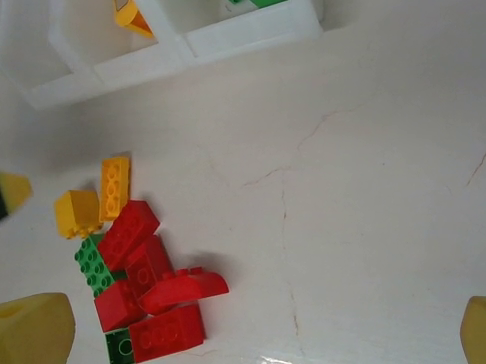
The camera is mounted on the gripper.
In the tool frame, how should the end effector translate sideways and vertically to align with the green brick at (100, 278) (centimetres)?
left 15.6 cm and down 18.2 cm
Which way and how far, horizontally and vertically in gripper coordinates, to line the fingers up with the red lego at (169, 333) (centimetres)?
left 7.6 cm and down 17.9 cm
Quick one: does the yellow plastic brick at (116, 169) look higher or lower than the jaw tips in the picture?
higher
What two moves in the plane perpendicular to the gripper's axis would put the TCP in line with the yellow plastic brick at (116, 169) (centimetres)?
left 14.8 cm and down 9.7 cm
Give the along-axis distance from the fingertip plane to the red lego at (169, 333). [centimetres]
15.0 cm
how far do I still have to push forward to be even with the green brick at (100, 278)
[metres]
0.215 m
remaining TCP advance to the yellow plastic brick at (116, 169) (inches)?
10.9 in
